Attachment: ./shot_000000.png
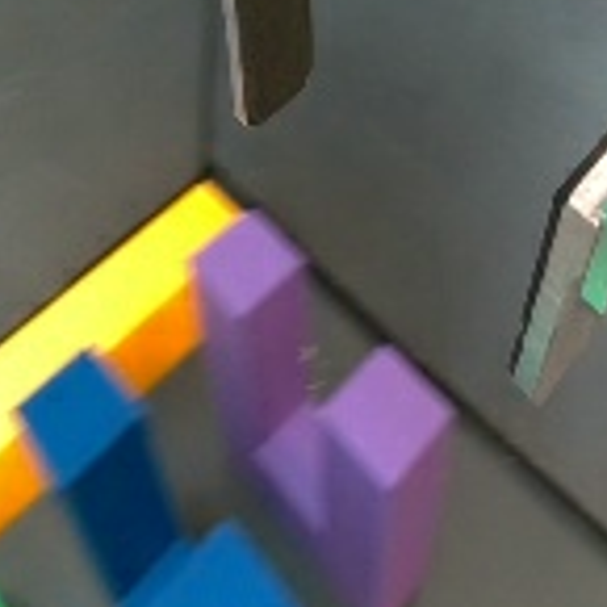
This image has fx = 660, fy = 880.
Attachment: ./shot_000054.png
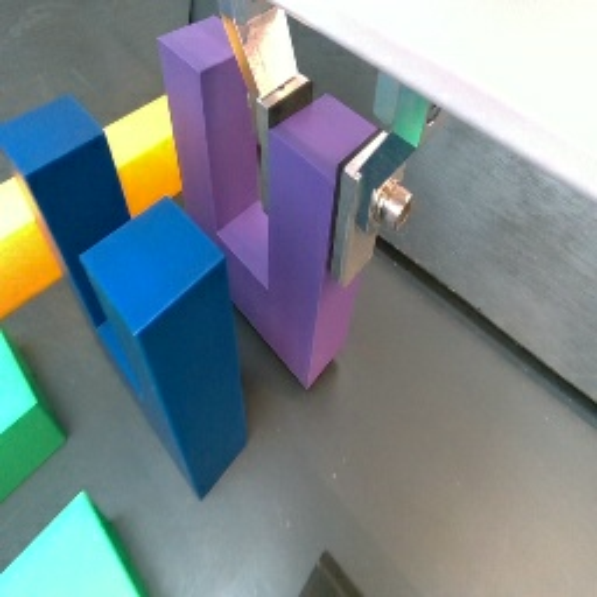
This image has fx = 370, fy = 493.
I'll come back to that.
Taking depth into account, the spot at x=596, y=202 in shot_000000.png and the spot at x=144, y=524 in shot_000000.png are 180 mm apart.
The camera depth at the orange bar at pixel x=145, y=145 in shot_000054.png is 243 mm.
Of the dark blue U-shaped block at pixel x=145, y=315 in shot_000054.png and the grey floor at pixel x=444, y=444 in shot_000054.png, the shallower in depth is the dark blue U-shaped block.
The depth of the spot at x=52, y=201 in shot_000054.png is 132 mm.
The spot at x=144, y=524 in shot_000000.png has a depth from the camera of 236 mm.
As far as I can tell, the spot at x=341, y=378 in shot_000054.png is 204 mm from the camera.
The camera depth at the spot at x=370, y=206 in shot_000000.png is 351 mm.
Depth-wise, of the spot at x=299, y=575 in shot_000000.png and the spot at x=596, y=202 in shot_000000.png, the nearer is the spot at x=596, y=202 in shot_000000.png.
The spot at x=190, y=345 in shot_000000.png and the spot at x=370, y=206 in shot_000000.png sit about 110 mm from each other.
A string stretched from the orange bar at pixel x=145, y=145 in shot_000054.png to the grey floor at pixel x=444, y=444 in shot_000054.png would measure 228 mm.
